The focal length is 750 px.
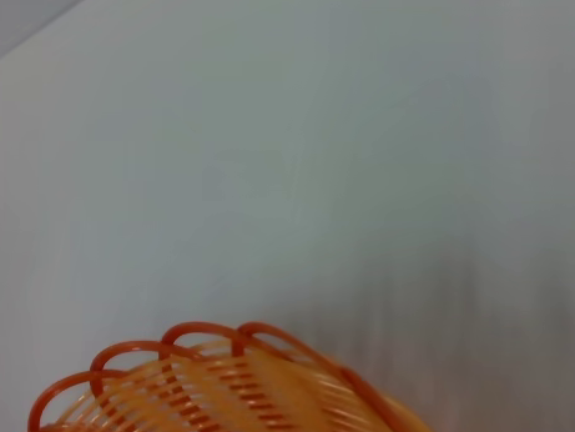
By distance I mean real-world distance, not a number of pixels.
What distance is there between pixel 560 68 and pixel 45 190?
29.6 cm

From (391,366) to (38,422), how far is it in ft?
0.646

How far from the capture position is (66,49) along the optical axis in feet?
1.513

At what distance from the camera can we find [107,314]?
13.66 inches

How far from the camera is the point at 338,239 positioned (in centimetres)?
26.4

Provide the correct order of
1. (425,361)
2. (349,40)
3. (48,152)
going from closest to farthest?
(425,361) < (349,40) < (48,152)

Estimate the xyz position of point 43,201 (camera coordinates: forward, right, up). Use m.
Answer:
(0.422, -0.136, 0.008)

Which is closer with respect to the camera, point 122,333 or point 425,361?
point 425,361

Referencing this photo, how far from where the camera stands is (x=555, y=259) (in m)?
0.208

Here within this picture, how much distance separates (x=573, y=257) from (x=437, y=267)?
0.138ft

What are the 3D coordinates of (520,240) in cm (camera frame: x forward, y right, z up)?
(21.7, 6.7, -0.7)

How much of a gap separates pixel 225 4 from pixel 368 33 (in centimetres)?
9.9

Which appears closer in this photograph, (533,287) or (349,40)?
(533,287)

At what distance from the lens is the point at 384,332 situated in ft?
0.784

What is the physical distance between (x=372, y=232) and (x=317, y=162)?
42 mm

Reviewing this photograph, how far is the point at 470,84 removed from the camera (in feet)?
0.803

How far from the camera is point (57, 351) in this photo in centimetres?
36.6

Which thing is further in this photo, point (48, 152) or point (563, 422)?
point (48, 152)

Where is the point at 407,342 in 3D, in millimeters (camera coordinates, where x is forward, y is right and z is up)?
(232, 37, -39)

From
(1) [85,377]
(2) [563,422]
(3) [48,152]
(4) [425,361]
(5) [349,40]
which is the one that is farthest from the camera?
(3) [48,152]

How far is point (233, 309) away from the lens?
11.44 inches

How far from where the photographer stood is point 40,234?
0.413 meters

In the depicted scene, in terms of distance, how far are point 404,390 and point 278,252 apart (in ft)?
0.253
